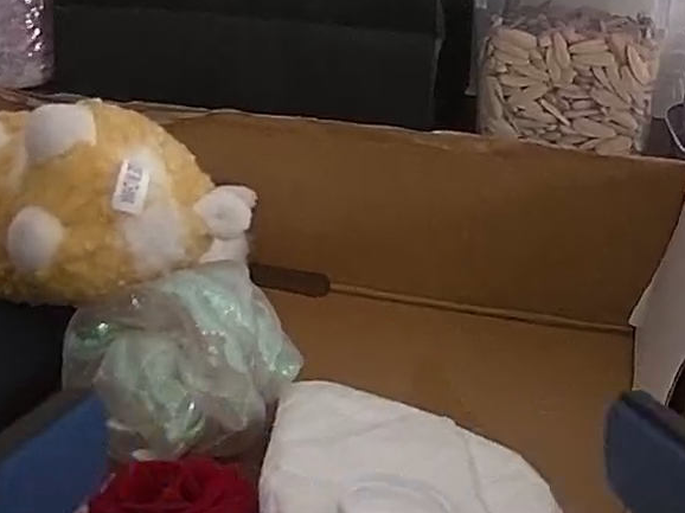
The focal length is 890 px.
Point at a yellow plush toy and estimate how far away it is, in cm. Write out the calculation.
Pixel: (79, 205)
Edge pixels: (87, 304), (105, 102)
Size in pixels = sqrt((105 - 87)**2 + (304 - 102)**2) = 203 px
True size ~ 5.4 cm
Distance from the camera = focal length * true size / size in pixels = 890 * 5.4 / 203 = 23.7 cm
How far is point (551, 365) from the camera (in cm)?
29.9
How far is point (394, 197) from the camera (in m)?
0.321
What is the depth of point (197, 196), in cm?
23.6
